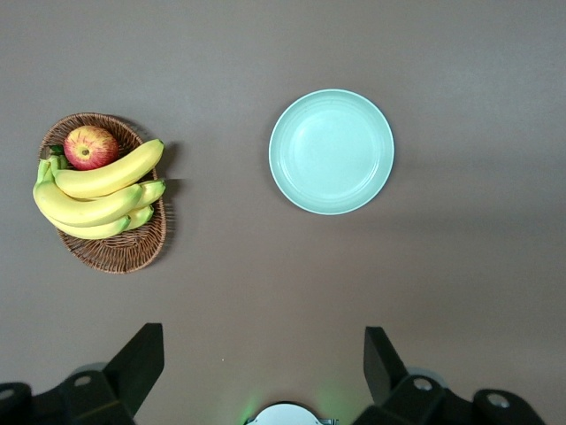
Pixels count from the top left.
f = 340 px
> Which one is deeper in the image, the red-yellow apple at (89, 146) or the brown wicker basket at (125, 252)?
The brown wicker basket.
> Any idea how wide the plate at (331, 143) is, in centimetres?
The plate at (331, 143): about 19.8 centimetres.
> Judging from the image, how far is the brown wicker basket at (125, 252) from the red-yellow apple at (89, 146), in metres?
I get 0.203 metres.
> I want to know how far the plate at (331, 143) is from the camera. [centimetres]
56.3 centimetres or so.
